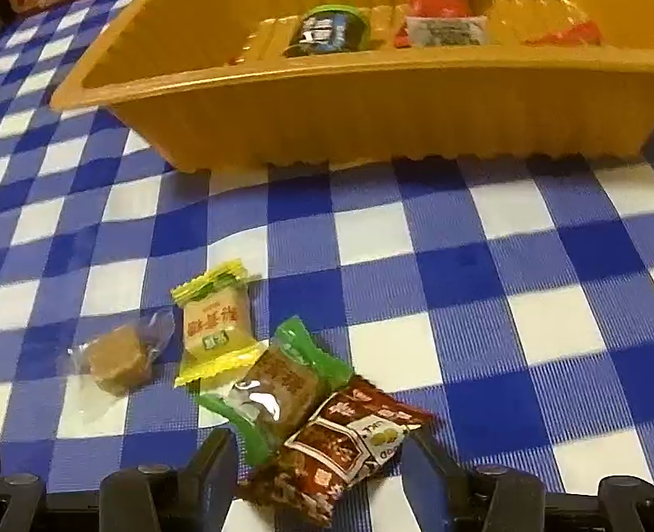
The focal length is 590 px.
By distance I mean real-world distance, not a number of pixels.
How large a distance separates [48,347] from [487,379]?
0.554 ft

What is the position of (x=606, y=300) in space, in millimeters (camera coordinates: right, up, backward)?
(95, -11, -190)

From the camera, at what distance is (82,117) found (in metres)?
0.345

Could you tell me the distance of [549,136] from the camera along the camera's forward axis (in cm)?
23.0

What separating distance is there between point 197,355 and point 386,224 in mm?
88

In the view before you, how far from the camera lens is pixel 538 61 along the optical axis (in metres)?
0.182

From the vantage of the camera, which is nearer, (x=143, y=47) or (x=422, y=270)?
(x=422, y=270)

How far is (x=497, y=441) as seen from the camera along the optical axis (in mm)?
166

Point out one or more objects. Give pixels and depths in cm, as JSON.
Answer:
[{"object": "dark red packet", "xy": [336, 455], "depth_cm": 16.0}, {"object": "green-edged packet", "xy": [281, 387], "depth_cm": 17.6}, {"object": "yellow packet", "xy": [217, 330], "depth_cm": 20.4}, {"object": "orange tray", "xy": [385, 120], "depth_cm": 23.2}]

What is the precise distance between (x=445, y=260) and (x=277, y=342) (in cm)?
6.9

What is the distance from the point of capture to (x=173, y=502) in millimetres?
91

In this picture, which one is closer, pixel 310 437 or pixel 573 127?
pixel 310 437

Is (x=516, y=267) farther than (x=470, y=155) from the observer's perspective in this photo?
No

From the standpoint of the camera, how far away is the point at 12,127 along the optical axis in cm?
35.8

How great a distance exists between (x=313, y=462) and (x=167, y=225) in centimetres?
14.2

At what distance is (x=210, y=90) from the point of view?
0.724 feet

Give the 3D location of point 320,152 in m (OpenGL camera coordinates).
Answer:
(-0.003, 0.049, -0.256)

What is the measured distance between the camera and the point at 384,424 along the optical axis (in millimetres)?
168
